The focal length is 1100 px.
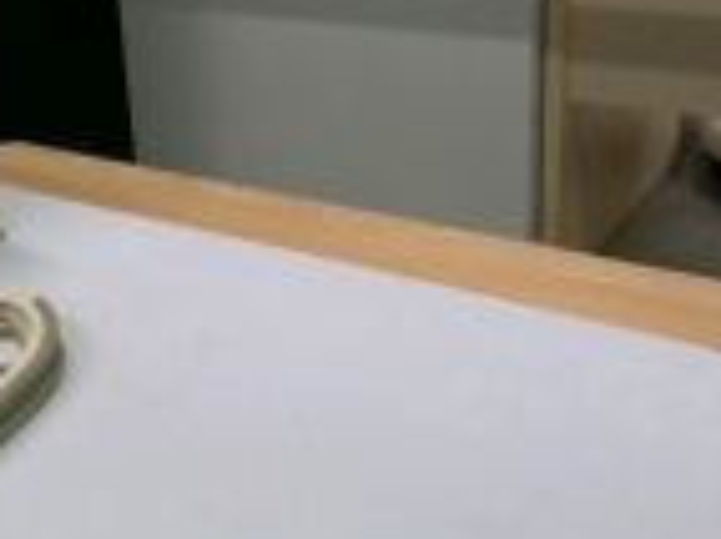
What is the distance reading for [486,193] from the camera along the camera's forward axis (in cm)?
170.3

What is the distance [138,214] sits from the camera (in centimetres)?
65.8

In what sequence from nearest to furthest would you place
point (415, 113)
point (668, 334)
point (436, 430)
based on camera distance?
1. point (436, 430)
2. point (668, 334)
3. point (415, 113)

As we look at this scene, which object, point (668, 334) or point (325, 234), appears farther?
point (325, 234)

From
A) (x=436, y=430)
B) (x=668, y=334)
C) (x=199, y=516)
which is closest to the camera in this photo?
(x=199, y=516)

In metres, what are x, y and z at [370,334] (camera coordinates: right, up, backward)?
(0.003, -0.029, -0.486)

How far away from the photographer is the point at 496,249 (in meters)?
0.598

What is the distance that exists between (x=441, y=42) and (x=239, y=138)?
0.419m

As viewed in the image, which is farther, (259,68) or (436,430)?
(259,68)

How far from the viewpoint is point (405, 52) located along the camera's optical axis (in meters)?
1.662

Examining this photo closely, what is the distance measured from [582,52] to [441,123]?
0.747 ft

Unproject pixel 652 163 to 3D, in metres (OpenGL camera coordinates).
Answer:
(0.510, 0.185, -2.040)

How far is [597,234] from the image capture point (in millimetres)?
1851

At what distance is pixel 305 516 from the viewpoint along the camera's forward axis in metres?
0.379

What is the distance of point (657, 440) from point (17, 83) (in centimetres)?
130.4

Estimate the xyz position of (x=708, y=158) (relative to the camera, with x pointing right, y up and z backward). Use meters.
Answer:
(0.642, 0.205, -2.164)

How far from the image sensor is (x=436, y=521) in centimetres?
37.6

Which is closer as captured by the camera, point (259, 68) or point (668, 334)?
point (668, 334)

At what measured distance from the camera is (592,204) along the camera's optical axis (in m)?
1.807

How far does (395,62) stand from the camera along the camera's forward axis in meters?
1.679

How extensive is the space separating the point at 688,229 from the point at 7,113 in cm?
112.6

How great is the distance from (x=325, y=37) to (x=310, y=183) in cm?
25.4

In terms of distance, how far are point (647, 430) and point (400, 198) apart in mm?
1371
